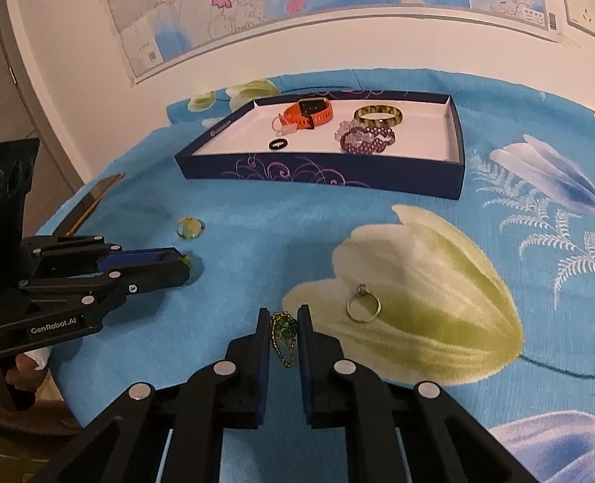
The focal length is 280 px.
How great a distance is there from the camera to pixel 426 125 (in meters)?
0.277

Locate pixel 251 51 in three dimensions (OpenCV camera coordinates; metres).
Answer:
(-0.080, -0.360, 0.421)

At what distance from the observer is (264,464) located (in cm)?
9.0

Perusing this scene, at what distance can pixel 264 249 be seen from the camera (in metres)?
0.190

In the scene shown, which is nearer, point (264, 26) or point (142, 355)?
point (142, 355)

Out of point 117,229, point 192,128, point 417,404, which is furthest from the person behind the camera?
point 192,128

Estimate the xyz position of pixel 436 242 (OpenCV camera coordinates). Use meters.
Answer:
(0.089, 0.000, 0.158)

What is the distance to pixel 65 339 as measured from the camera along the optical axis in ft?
0.302

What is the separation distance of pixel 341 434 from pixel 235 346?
6.2 cm

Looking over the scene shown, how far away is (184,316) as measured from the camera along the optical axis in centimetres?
16.1

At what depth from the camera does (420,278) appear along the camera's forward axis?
14.4 centimetres

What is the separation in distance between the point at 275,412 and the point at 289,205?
0.507ft

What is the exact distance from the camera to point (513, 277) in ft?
0.411

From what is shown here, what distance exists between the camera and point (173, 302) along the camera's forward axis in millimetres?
172

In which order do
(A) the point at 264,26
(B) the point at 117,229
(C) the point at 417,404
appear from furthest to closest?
(A) the point at 264,26 → (B) the point at 117,229 → (C) the point at 417,404

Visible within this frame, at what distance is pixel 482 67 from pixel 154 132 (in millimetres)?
666

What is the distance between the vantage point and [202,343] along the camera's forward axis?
14.4 centimetres

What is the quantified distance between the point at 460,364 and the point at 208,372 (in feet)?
0.364

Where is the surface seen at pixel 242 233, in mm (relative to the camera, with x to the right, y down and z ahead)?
(-42, -7, 208)

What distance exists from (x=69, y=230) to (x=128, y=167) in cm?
16.5

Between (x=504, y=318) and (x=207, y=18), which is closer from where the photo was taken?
(x=504, y=318)

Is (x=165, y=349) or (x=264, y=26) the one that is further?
(x=264, y=26)

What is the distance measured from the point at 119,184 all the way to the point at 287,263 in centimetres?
34.2
